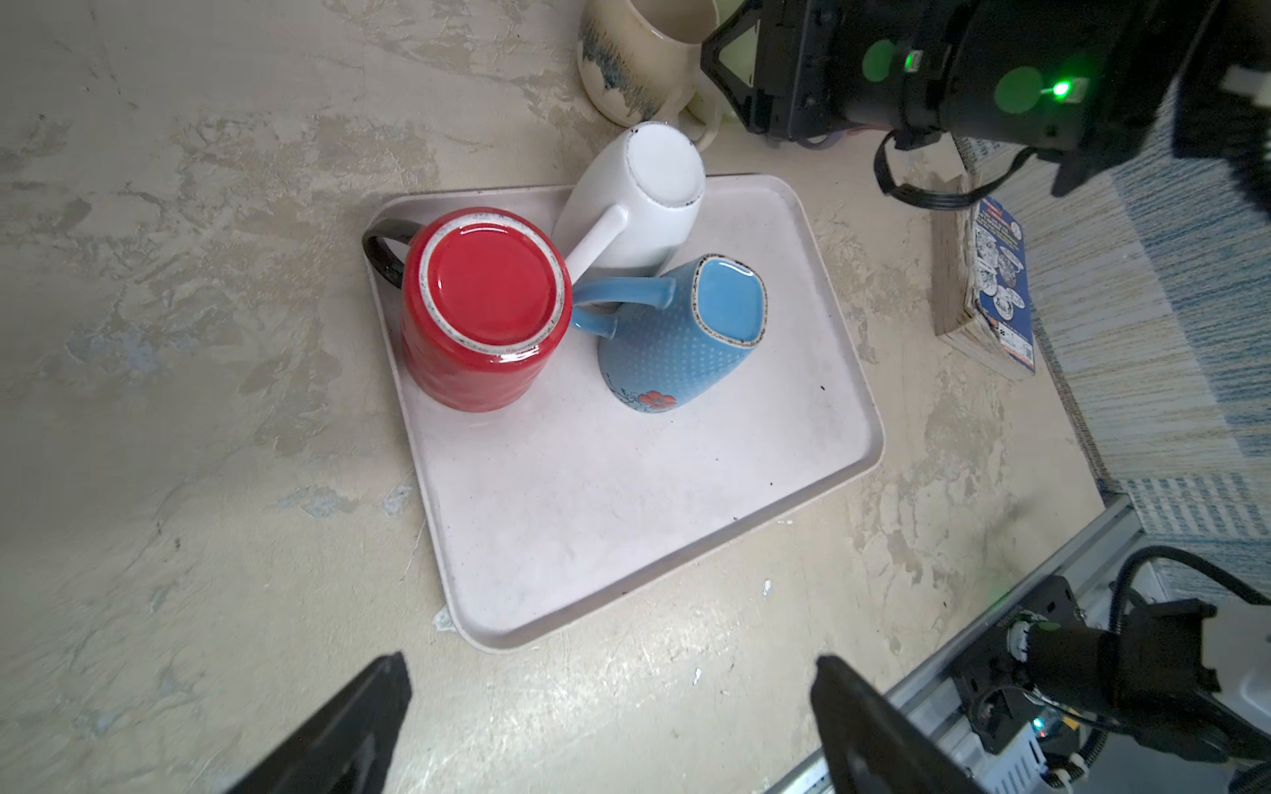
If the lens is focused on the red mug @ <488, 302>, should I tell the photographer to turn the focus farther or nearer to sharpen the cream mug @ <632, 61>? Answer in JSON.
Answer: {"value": "farther"}
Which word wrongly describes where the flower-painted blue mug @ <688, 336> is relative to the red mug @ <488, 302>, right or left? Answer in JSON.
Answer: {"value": "left"}
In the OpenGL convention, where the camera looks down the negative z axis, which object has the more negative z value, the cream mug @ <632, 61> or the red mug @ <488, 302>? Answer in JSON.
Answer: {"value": "the cream mug"}
